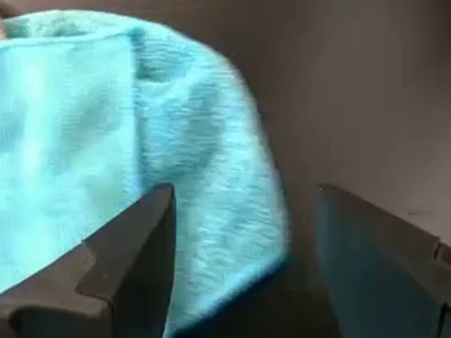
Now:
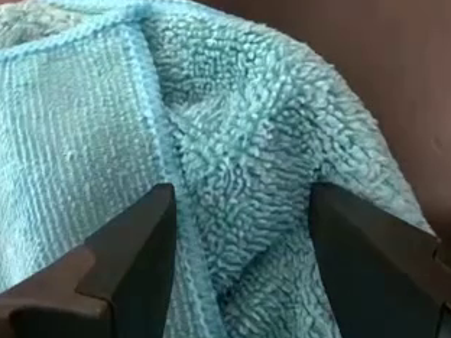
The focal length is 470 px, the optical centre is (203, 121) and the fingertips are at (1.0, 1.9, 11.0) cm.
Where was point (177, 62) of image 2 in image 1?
[149, 59]
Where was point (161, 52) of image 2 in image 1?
[141, 52]
